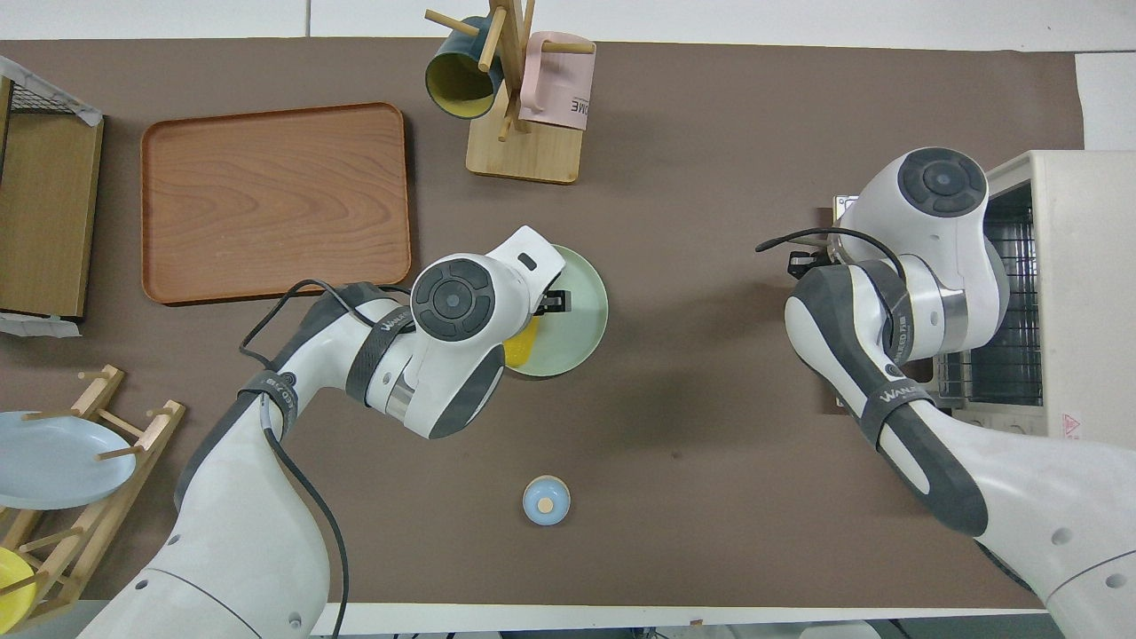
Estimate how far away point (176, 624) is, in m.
0.34
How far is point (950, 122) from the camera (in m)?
0.88
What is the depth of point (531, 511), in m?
0.80
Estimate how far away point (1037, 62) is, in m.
0.88
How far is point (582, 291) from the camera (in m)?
0.85
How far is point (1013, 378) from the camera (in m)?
0.82
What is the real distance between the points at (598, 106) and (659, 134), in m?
0.10
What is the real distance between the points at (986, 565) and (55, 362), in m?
1.31
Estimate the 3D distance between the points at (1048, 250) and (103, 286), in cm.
118.8
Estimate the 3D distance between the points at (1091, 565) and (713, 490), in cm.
50.8
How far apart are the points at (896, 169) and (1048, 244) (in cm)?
28.8
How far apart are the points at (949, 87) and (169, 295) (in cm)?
115.0
